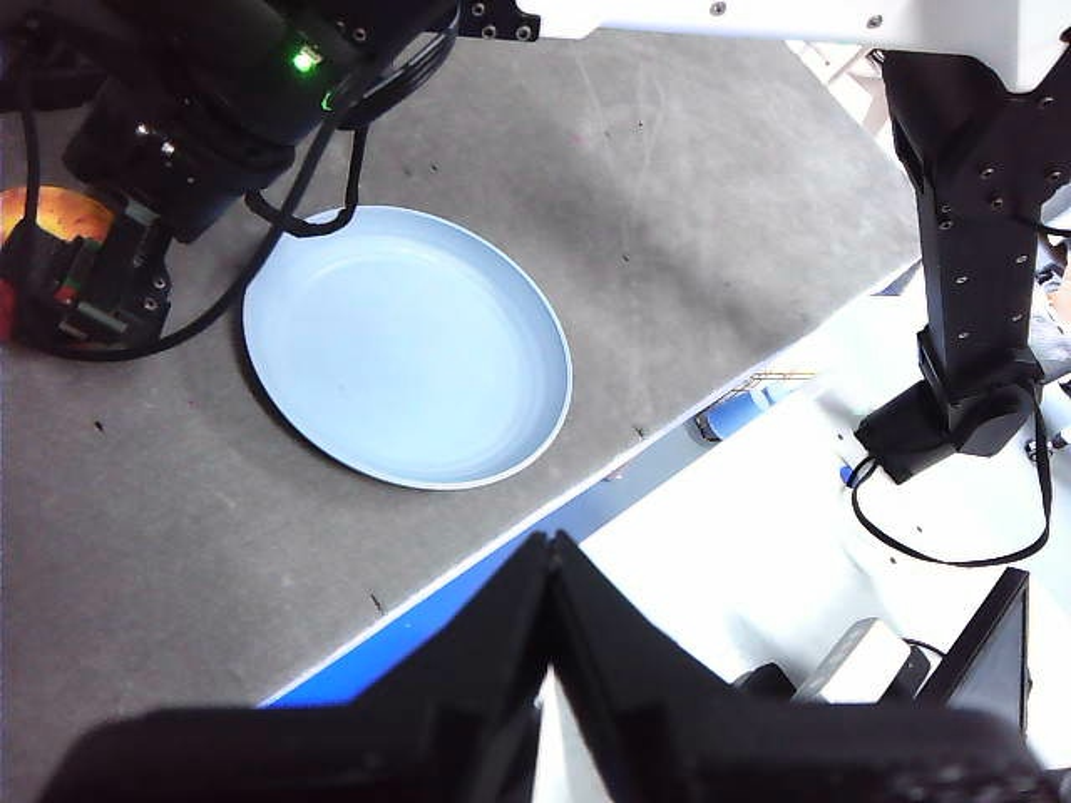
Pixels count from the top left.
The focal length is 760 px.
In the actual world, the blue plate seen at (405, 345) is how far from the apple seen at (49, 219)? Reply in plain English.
The 3D distance between the blue plate and the apple comes to 18.7 centimetres.
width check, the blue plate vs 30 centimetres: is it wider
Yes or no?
No.
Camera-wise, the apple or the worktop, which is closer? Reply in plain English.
Checking the apple against the worktop, the one with less depth is the apple.
